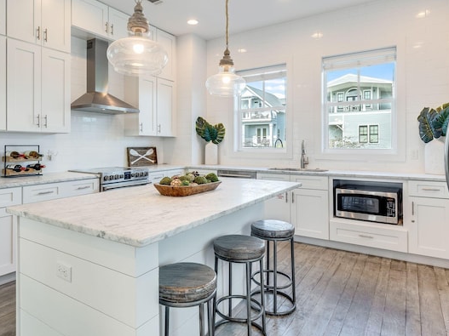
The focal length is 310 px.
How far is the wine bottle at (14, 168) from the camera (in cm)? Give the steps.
Edges: (6, 168), (26, 168)
Real size ~ 21.8 cm
Size in the image = 26 - 6 = 20 px
Depth = focal length * real size / size in the image = 310 * 21.8 / 20 = 337.9 cm
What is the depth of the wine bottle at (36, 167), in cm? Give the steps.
Edges: (26, 166), (45, 166)
Real size ~ 20.9 cm
Size in the image = 45 - 26 = 19 px
Depth = focal length * real size / size in the image = 310 * 20.9 / 19 = 341.0 cm
